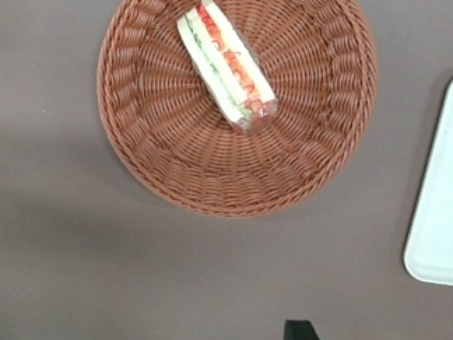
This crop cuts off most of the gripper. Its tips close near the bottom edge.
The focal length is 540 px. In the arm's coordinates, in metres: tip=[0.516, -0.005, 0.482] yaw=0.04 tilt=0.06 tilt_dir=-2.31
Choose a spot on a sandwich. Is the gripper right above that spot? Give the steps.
Sandwich: pixel (229, 66)
Going straight down, the gripper lands at: (172, 115)
Gap right in the image ≈ 0.059 m
Gap up in the image ≈ 0.060 m
Image right, in the arm's axes = (cos(yaw), sin(yaw)) = (cos(0.04), sin(0.04)) = (0.999, 0.040)
Image up, in the arm's axes = (-sin(yaw), cos(yaw)) = (-0.040, 0.999)
Move = gap right × image right + gap up × image up = 0.059 × (0.999, 0.040) + 0.060 × (-0.040, 0.999) = (0.057, 0.062) m
Target = tip + move = (0.516, -0.005) + (0.057, 0.062) = (0.573, 0.057) m
Distance to move = √(0.057² + 0.062²) = 0.084 m
Lined up (within 0.02 m)? 0.084 ≥ 0.02, so no
